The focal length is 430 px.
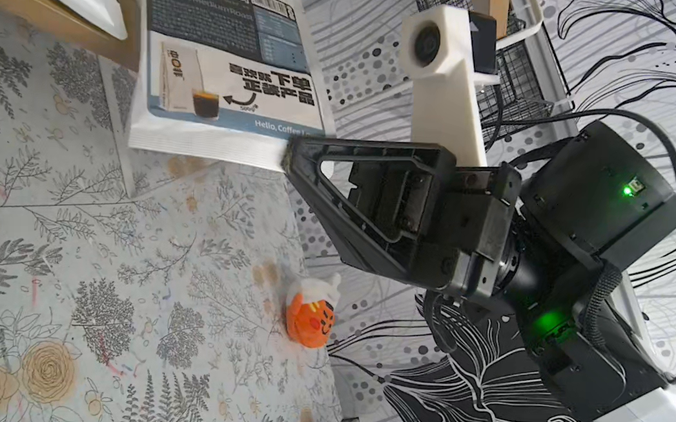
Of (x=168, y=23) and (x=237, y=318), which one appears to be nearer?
(x=168, y=23)

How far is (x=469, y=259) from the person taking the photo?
0.209 metres

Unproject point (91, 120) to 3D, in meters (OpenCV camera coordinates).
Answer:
(-0.223, -0.076, 0.380)

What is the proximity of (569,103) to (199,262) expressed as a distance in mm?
581

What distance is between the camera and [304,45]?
24.0 cm

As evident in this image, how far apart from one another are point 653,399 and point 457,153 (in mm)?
204

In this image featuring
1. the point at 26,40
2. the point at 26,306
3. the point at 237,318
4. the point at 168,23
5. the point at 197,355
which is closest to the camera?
the point at 168,23

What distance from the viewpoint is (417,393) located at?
749 millimetres

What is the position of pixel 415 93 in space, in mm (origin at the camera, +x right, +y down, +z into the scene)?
(44, -63, 263)

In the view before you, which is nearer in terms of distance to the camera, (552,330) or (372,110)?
(552,330)

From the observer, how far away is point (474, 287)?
208mm

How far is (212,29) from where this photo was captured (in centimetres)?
20.8

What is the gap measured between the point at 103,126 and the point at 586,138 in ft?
1.260

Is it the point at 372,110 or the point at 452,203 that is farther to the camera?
the point at 372,110

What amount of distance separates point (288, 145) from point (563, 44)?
0.688m

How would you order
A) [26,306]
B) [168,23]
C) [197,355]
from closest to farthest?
[168,23]
[26,306]
[197,355]

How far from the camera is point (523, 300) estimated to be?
0.292 metres

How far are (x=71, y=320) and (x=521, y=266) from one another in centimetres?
31.1

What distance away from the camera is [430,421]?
0.738m

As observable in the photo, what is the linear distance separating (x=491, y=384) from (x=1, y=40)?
74.7 cm

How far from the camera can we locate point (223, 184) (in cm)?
57.4

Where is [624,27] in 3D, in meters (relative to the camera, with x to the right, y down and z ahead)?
(0.428, -0.258, 0.713)

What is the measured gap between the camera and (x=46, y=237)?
30.3 cm
